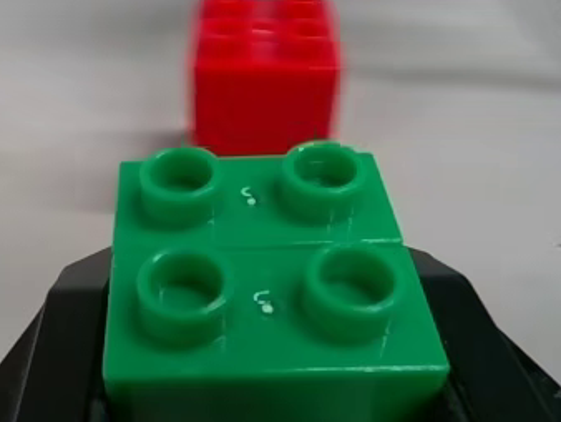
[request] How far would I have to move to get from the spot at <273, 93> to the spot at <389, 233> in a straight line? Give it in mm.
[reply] 64 mm
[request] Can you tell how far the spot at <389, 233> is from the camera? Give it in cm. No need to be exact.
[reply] 8 cm
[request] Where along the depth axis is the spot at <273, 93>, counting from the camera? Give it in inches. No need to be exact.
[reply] 5 in
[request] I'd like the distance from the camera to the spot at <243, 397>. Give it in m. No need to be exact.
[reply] 0.06 m
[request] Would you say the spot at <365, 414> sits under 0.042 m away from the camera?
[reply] No
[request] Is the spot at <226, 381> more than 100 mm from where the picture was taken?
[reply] No
